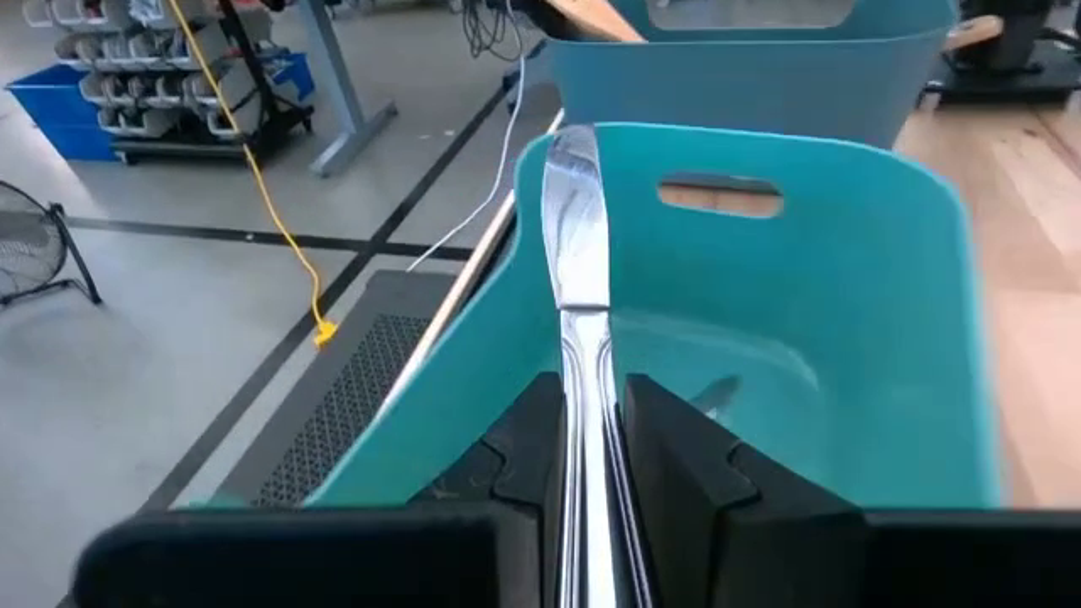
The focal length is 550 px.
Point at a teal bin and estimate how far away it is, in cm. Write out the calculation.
Location: (798, 81)
Endpoints: (554, 74), (928, 74)
Apparent size = 928 − 554 = 374 px
Physical size ≈ 24.2 cm
Distance from the camera = focal length × physical size ÷ apparent size = 550 × 24.2 ÷ 374 = 35.6 cm
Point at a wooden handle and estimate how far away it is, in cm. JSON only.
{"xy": [982, 27], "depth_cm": 45.6}
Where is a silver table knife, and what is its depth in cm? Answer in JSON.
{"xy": [602, 563], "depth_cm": 8.0}
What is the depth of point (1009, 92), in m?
0.462
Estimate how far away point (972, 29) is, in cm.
46.2
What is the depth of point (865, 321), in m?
0.244
